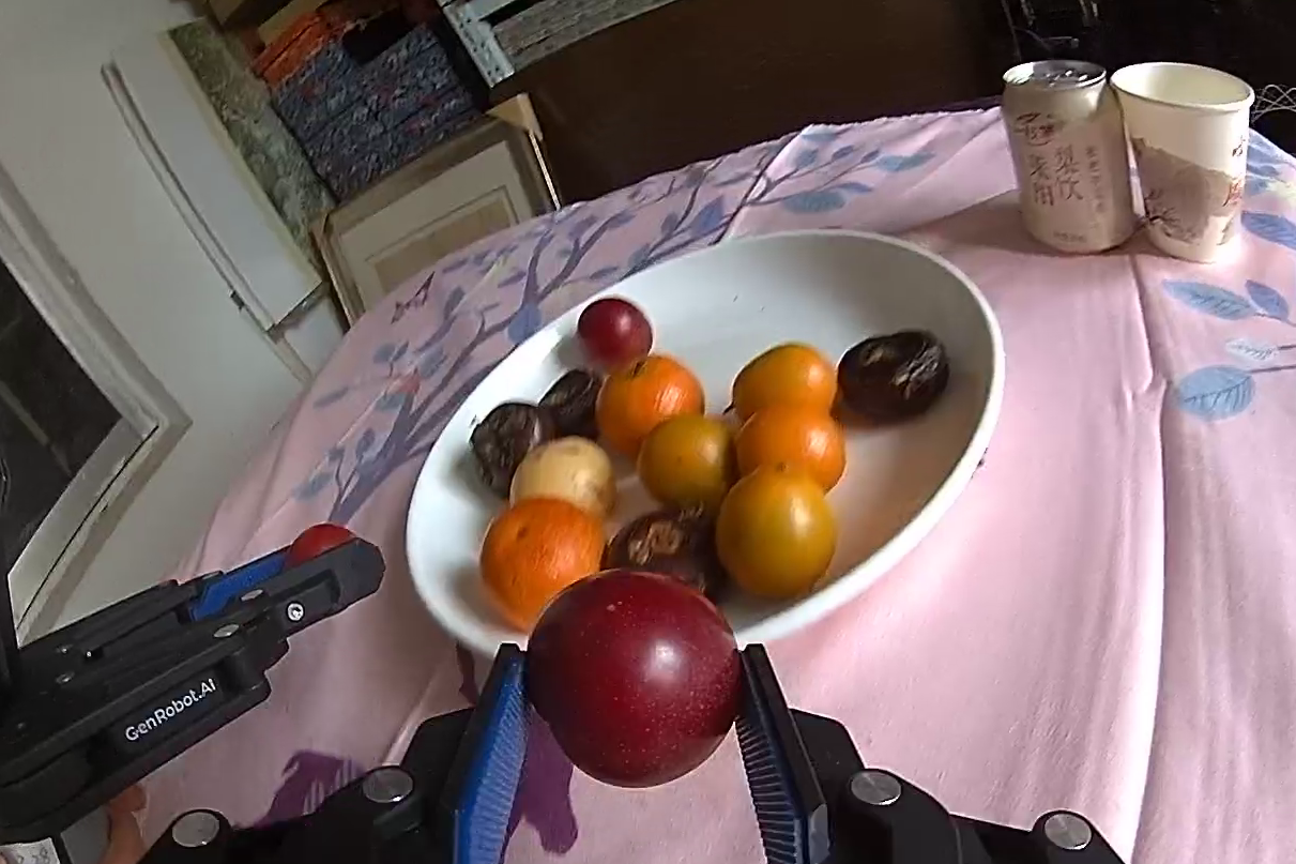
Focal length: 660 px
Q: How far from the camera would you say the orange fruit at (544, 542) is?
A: approximately 8.3 in
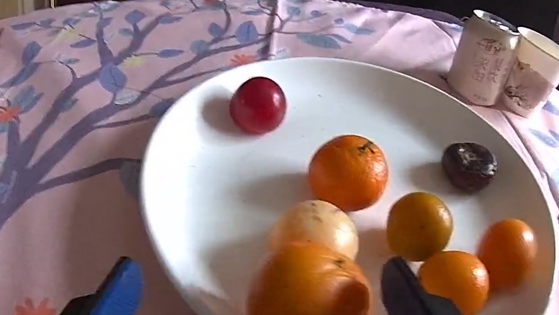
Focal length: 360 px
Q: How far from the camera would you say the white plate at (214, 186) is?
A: approximately 8.3 in
